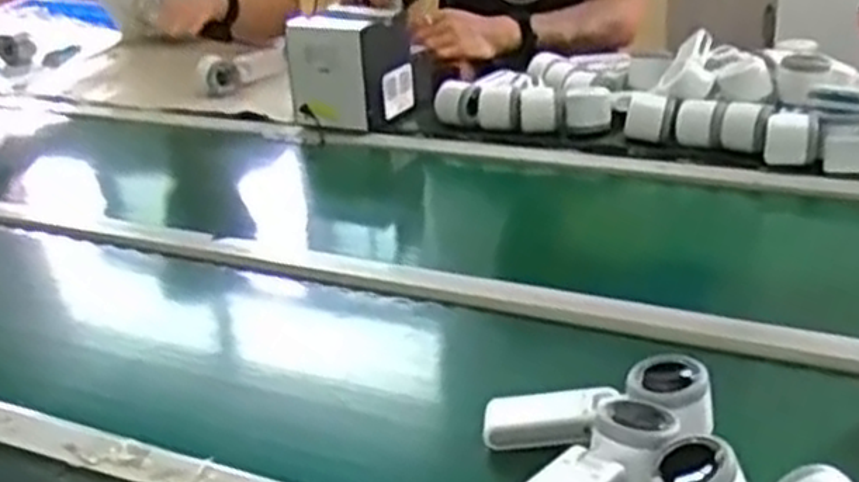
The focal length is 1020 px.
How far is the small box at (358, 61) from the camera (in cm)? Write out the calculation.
Opposite edges: (286, 70), (415, 70)
True size: about 18.0 cm
Size in the image = 415 - 286 = 129 px
Depth = focal length * true size / size in the image = 1020 * 18.0 / 129 = 142.3 cm
